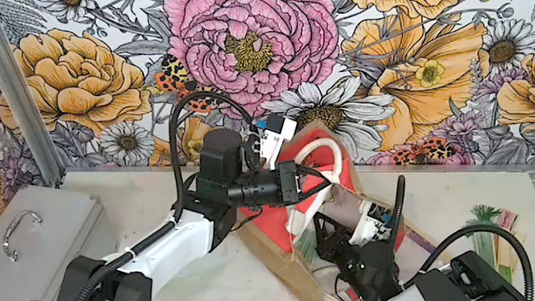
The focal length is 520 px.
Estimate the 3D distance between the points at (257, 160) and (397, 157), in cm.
54.9
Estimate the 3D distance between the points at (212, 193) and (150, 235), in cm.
16.4
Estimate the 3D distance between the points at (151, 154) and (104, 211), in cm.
28.7
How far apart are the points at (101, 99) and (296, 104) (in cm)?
42.3
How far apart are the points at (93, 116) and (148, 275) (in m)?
0.715
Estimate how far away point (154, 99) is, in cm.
112.4
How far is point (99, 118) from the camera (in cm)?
116.7
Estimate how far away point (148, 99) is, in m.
1.127
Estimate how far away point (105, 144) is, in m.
1.226
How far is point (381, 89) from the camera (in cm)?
111.1
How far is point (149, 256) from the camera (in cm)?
59.8
